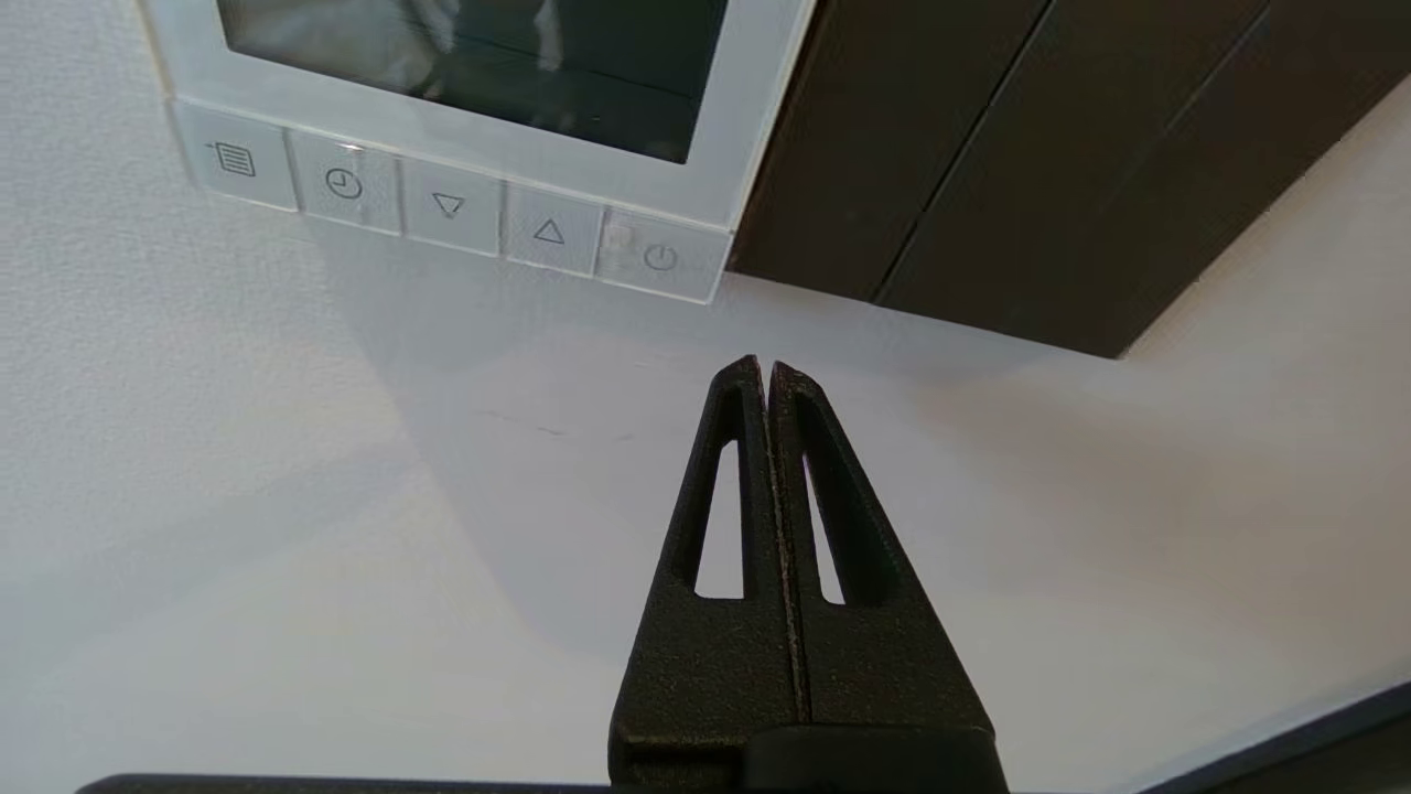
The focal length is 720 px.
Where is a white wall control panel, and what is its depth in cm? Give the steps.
Pixel: (485, 165)
Edge pixels: (183, 151), (763, 151)
Size in pixels = 763 − 183 = 580 px
Actual size ≈ 8.7 cm
Depth = focal length × actual size ÷ size in pixels = 720 × 8.7 ÷ 580 = 10.8 cm
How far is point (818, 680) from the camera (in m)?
0.075
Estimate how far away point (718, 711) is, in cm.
7.1
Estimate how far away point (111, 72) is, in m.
0.116
